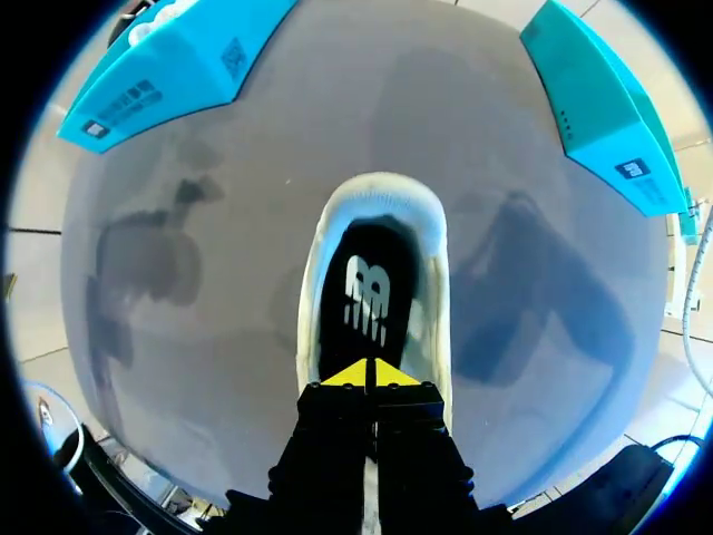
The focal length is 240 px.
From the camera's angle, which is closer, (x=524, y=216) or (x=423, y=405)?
(x=423, y=405)

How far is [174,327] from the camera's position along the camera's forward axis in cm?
18.0

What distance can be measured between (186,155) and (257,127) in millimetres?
92

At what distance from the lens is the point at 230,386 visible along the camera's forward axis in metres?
0.186

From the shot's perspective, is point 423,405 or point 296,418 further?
point 296,418

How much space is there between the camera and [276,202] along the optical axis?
18.2 centimetres

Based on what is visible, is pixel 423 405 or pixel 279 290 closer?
pixel 423 405

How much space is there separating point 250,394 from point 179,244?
0.543 feet

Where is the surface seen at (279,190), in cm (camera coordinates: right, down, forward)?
(-8.0, -7.2, 18.2)

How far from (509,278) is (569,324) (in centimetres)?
12.7

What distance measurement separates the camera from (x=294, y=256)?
0.608 feet

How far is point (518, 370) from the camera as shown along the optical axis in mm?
205

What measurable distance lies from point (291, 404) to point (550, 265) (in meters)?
0.304

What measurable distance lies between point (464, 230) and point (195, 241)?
252 millimetres

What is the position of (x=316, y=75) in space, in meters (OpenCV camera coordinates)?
(-0.058, -0.211, 0.178)

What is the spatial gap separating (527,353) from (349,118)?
30.1 cm

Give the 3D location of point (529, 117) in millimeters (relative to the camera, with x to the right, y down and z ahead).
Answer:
(198, -196, 195)

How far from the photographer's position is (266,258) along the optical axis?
0.184m

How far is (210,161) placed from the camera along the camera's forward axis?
0.573 feet

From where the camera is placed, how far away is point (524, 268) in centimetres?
20.0

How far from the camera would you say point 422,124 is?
0.187 metres
